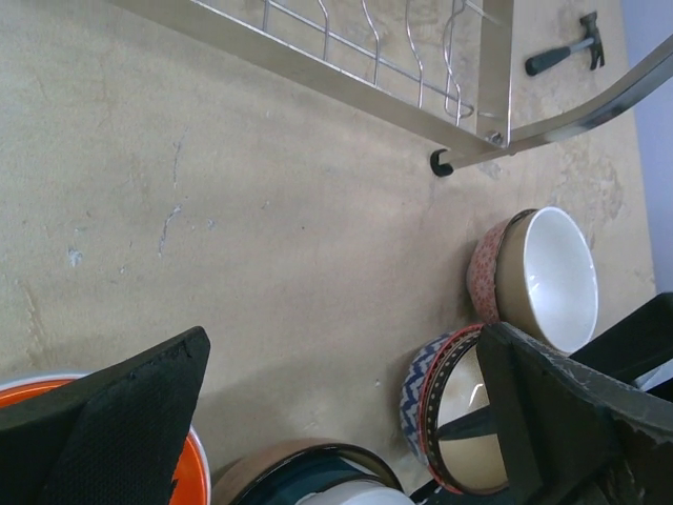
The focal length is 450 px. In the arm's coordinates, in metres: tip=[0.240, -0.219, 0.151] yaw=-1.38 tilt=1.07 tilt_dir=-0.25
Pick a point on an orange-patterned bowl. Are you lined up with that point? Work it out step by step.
Orange-patterned bowl: at (192, 479)
Going straight down, the gripper lands at: (208, 317)
Offset right in the image ≈ -0.025 m
Offset up in the image ≈ -0.065 m
Image right, in the arm's axes = (cos(yaw), sin(yaw)) = (cos(-1.38), sin(-1.38)) = (0.190, -0.982)
Image up, in the arm's axes = (-sin(yaw), cos(yaw)) = (0.982, 0.190)
Move = offset right × image right + offset up × image up = -0.025 × (0.190, -0.982) + (-0.065) × (0.982, 0.190) = (-0.069, 0.012) m
Target = tip + move = (0.240, -0.219) + (-0.069, 0.012) = (0.171, -0.207) m
Length of the move = √((-0.069)² + 0.012²) = 0.070 m
Lined up (within 0.02 m)? 0.070 ≥ 0.02, so no
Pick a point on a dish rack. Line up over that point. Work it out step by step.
Dish rack: at (409, 58)
Going straight down, the gripper lands at: (208, 317)
Offset right in the image ≈ 0.154 m
Offset up in the image ≈ 0.207 m
Image right, in the arm's axes = (cos(yaw), sin(yaw)) = (cos(-1.38), sin(-1.38)) = (0.190, -0.982)
Image up, in the arm's axes = (-sin(yaw), cos(yaw)) = (0.982, 0.190)
Move = offset right × image right + offset up × image up = 0.154 × (0.190, -0.982) + 0.207 × (0.982, 0.190) = (0.233, -0.112) m
Target = tip + move = (0.240, -0.219) + (0.233, -0.112) = (0.473, -0.331) m
Length of the move = √(0.233² + (-0.112)²) = 0.259 m
Lined up before the move (within 0.02 m)? 0.259 ≥ 0.02, so no
